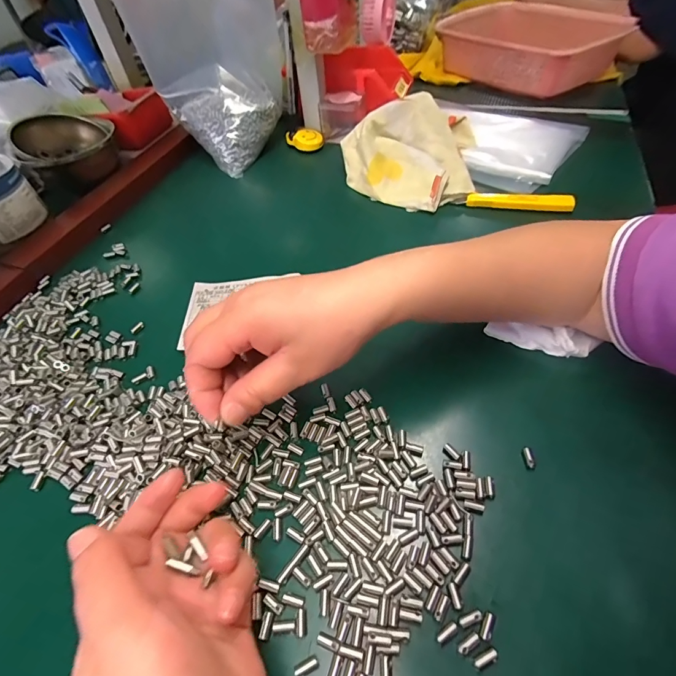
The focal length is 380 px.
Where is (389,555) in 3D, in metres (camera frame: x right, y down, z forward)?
(0.031, 0.129, 0.227)

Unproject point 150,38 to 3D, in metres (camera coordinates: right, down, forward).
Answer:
(-0.236, -0.379, 0.483)

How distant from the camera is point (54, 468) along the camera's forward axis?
0.281 meters

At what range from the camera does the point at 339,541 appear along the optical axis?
23.6 centimetres

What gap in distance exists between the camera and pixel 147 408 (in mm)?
304

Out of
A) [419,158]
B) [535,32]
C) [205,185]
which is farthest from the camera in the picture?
[535,32]

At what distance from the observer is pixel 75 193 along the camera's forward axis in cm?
49.9

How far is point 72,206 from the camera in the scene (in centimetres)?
49.9

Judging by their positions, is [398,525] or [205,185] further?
[205,185]

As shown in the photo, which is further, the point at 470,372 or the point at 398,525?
the point at 470,372

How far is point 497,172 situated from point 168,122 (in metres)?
0.495

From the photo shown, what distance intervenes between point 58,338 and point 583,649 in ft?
1.476

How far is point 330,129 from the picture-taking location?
1.956 feet

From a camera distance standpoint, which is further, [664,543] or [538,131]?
[538,131]

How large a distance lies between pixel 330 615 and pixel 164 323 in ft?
0.923

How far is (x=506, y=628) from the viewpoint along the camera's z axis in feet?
0.673

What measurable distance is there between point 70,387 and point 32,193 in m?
0.267

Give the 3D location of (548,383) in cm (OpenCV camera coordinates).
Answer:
(16.5, 3.6, 29.5)

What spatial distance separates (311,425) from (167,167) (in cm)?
48.2

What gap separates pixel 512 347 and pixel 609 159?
1.251 feet

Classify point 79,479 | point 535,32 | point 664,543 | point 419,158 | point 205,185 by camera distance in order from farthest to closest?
1. point 535,32
2. point 205,185
3. point 419,158
4. point 79,479
5. point 664,543

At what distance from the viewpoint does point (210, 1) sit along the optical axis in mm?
445

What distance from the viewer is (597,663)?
193 mm
